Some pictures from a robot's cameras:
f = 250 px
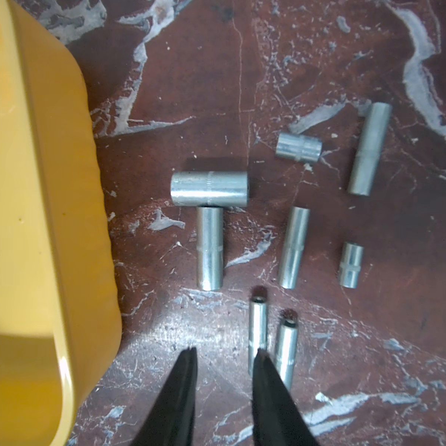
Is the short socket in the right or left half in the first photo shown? right
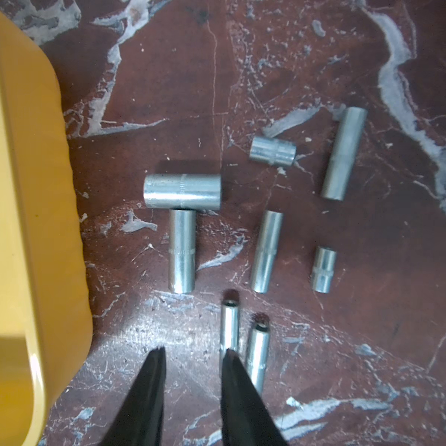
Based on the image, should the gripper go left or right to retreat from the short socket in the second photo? left
